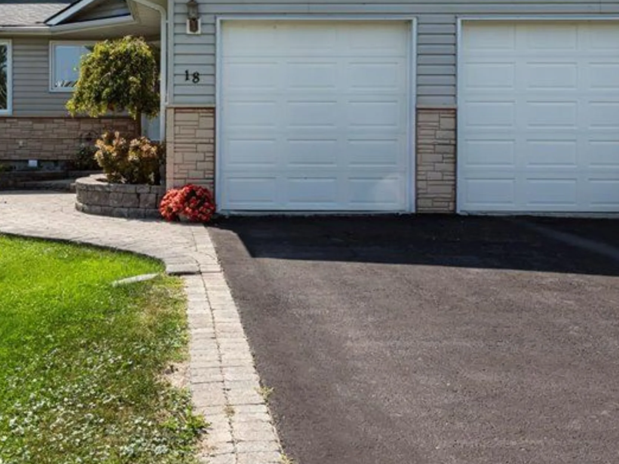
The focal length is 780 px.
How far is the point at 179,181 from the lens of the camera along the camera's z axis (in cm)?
974

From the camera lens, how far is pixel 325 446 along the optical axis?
3.43 meters

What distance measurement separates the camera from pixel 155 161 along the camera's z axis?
10.5 metres

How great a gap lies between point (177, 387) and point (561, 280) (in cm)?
397

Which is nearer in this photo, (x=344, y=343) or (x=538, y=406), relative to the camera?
(x=538, y=406)

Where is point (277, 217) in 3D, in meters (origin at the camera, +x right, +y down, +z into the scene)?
(-0.42, -0.19, 9.78)

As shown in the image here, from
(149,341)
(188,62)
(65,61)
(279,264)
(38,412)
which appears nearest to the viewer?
(38,412)

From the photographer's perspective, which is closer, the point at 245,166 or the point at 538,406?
the point at 538,406

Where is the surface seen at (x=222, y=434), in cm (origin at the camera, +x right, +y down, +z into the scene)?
(-39, 85, 343)

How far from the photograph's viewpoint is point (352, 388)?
4128 millimetres

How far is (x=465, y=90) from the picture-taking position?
33.3 feet

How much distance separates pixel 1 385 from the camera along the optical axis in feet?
13.7

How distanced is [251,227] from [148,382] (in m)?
5.09

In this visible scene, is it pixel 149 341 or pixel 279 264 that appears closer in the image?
pixel 149 341

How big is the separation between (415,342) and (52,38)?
1355 cm

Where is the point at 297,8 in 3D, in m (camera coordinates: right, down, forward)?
(-0.14, -2.79, 9.59)

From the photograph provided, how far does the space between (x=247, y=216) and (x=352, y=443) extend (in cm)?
646

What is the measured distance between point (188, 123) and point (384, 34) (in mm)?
2729

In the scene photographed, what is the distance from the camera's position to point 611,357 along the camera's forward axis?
4877 mm

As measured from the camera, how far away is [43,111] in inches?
631

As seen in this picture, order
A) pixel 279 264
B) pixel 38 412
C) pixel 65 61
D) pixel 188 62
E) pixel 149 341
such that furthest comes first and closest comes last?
pixel 65 61 → pixel 188 62 → pixel 279 264 → pixel 149 341 → pixel 38 412

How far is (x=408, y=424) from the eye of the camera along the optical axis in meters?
3.74

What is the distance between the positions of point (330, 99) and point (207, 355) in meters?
6.08
